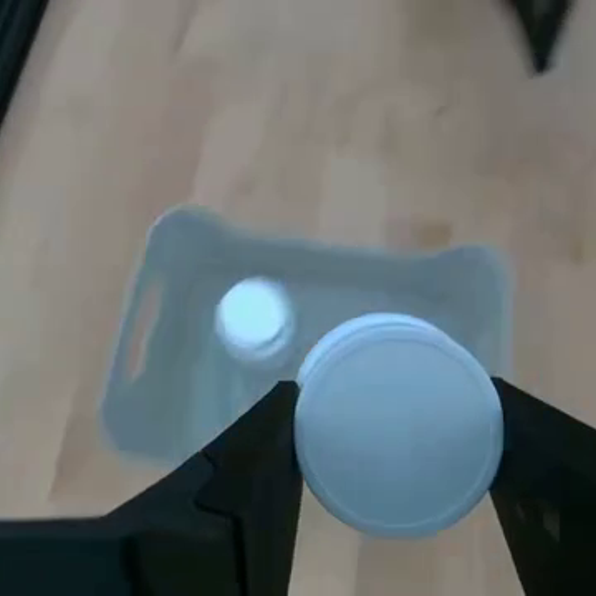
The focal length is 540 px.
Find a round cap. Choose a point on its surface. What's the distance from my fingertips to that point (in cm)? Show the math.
Where the fingertips would meet: pixel (385, 397), depth ≈ 11.0 cm
Round cap: pixel (399, 422), depth ≈ 9.3 cm
Ahead = object depth - fingertip depth = 9.3 - 11.0 = -1.7 cm
Right of the fingertips ≈ 0.1 cm
Down from the fingertips ≈ 0.2 cm
Total distance = sqrt(ahead^2 + right^2 + down^2) = sqrt((-1.7)^2 + 0.1^2 + 0.2^2) = 1.7 cm
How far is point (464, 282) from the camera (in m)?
0.313
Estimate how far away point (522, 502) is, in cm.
8.4
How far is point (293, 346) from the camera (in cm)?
35.4
